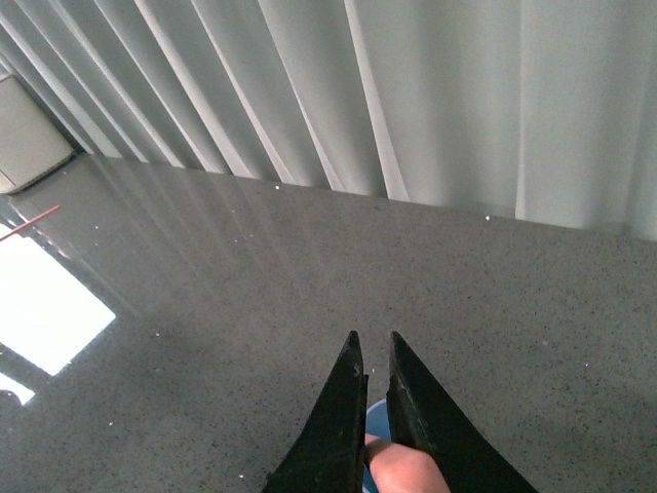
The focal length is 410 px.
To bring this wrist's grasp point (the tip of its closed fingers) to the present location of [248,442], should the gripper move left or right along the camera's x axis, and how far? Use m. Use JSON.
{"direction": "left", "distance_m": 0.092}

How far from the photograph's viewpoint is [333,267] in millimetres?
590

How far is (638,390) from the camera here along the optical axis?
1.131 feet

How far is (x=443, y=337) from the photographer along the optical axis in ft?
1.472

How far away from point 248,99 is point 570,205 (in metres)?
0.487

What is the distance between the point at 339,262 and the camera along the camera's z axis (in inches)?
23.36

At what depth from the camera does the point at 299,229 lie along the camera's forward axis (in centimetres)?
68.5

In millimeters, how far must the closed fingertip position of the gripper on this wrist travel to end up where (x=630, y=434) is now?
346

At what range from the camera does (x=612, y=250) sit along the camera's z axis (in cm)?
45.9

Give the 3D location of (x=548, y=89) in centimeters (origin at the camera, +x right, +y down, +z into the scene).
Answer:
(21.2, -15.7, 39.2)

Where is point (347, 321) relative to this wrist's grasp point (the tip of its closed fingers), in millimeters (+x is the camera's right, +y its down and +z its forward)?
(15, 65, 407)

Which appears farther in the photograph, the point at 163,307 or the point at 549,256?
the point at 163,307

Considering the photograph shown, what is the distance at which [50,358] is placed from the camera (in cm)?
64.5

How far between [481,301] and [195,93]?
606 millimetres

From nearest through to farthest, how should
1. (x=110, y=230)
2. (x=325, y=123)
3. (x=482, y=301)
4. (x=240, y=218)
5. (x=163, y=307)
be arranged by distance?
(x=482, y=301), (x=325, y=123), (x=163, y=307), (x=240, y=218), (x=110, y=230)

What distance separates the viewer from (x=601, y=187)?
1.524 ft

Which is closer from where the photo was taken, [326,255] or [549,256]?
[549,256]

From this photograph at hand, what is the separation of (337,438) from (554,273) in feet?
1.548

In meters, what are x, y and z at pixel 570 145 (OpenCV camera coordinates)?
(0.255, -0.112, 0.429)

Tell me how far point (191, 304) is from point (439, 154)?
0.430 meters

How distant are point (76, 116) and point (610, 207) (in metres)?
1.244

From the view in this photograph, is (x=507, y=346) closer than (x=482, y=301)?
Yes

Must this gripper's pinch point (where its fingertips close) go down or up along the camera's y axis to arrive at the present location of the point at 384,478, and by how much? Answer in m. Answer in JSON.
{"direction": "down", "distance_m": 0.019}

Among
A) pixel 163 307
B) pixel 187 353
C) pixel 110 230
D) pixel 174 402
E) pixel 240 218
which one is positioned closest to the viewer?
pixel 174 402

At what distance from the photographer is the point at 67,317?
2.348 feet

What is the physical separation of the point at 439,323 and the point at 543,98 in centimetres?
25.6

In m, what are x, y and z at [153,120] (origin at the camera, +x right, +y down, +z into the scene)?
(-0.404, -0.300, 0.933)
